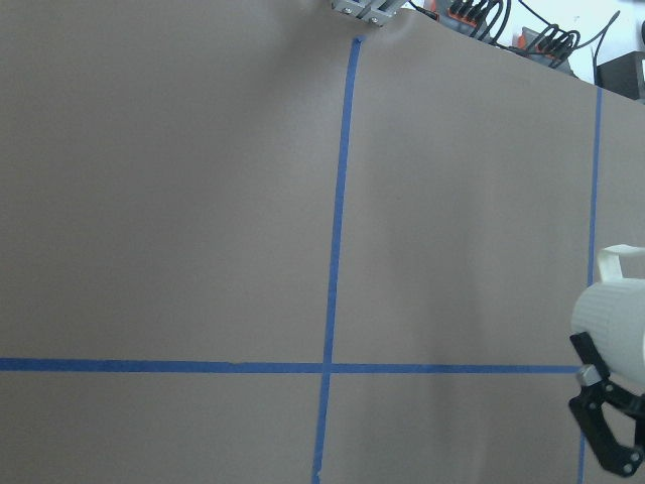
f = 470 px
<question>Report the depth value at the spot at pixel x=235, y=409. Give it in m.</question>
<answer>Maybe 0.436 m.</answer>
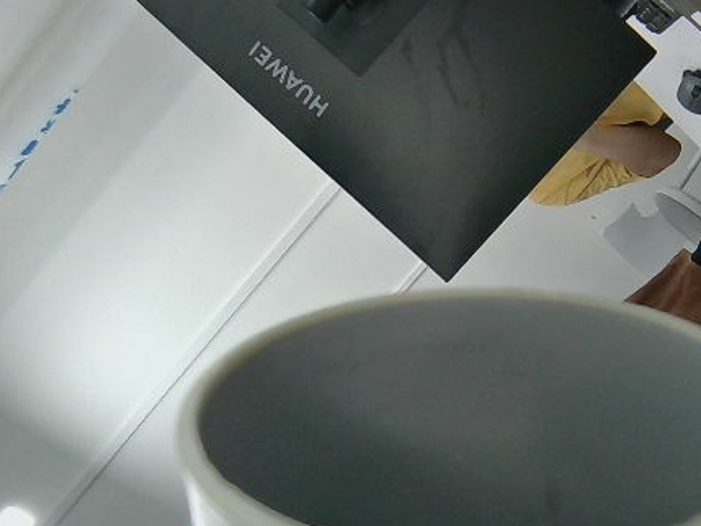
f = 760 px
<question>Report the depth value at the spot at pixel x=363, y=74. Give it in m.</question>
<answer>Maybe 0.796 m.</answer>
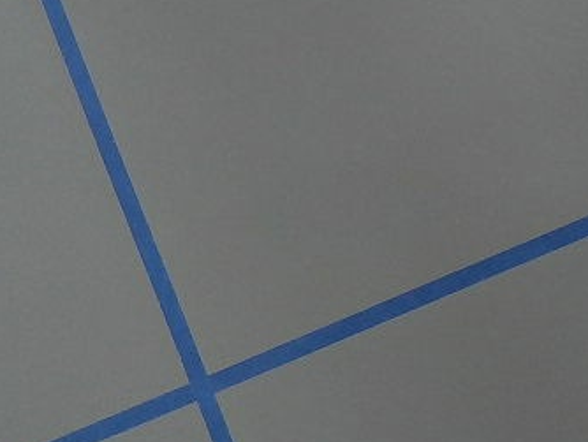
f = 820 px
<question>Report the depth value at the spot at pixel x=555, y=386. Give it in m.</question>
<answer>Maybe 0.420 m.</answer>
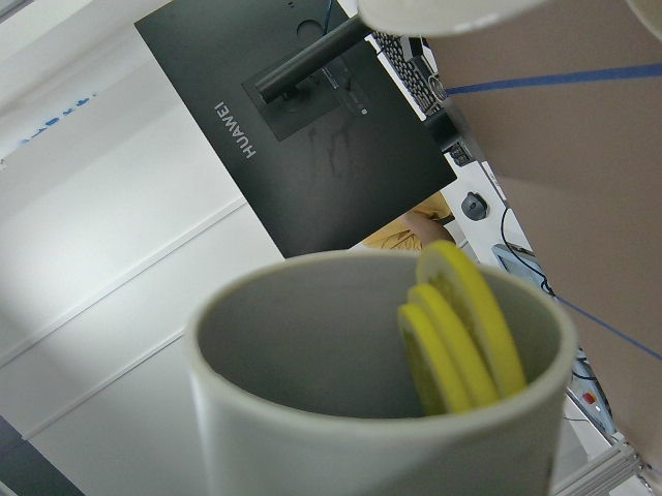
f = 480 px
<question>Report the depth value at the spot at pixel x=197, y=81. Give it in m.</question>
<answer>Maybe 0.811 m.</answer>
